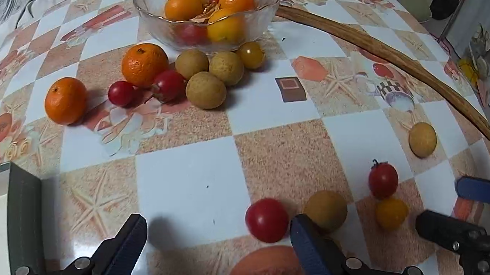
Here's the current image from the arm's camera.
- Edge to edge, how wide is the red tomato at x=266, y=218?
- ~2.1 cm
